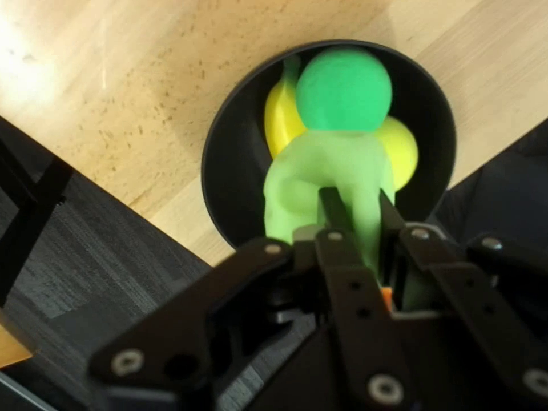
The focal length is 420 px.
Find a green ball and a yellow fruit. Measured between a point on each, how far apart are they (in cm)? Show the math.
Green ball: pixel (343, 86), depth ≈ 22.3 cm
Yellow fruit: pixel (282, 121), depth ≈ 26.7 cm
Offset across the image ≈ 3.5 cm
Depth offset = 26.7 - 22.3 = 4.4 cm
Straight-line distance = √(offset across the image² + depth offset²) = √(3.5² + 4.4²) = 5.6 cm
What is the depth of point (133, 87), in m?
0.286
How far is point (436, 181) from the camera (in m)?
0.267
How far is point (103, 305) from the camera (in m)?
1.381
